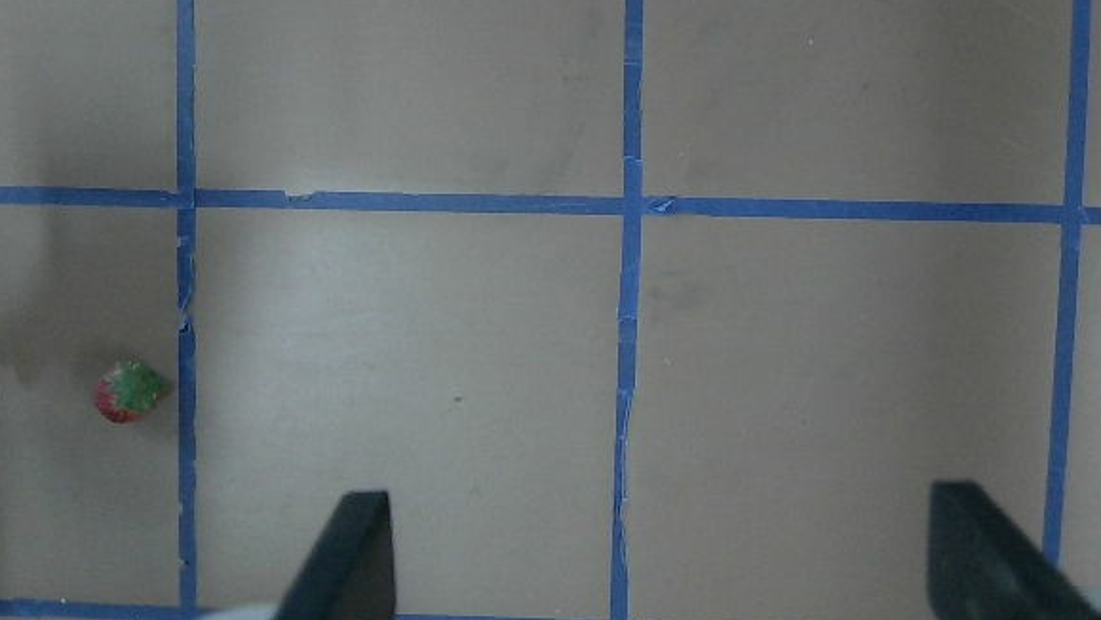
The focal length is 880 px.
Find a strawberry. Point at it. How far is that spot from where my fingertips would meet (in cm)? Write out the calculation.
Where the fingertips would meet: at (655, 507), depth ≈ 16.0 cm
Strawberry: at (132, 387), depth ≈ 46.2 cm
Ahead = object depth − fingertip depth = 46.2 − 16.0 = 30.2 cm
Right of the fingertips ≈ -25.1 cm
Down from the fingertips ≈ 4.6 cm
Straight-line distance = √(ahead² + right² + down²) = √(30.2² + (-25.1)² + 4.6²) = 39.5 cm
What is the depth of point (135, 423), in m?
0.491
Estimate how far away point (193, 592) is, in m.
0.497
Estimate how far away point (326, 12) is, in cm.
47.3
